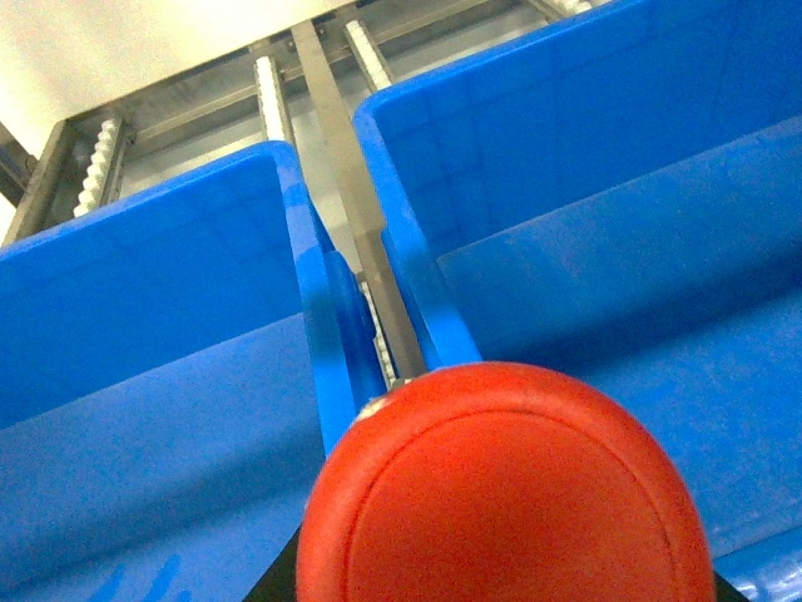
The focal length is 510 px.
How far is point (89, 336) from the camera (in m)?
0.403
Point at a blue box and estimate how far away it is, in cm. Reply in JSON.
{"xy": [602, 188], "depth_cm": 44.1}
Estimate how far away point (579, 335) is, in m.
0.374
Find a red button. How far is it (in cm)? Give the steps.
Position in the image: (508, 496)
Edge pixels: (316, 482), (683, 482)
Size in pixels = 683 - 316 = 367 px
True size ~ 5.1 cm
Distance from the camera = focal length * true size / size in pixels = 510 * 5.1 / 367 = 7.1 cm
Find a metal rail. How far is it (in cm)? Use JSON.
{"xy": [352, 202], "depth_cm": 49.6}
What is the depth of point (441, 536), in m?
0.065
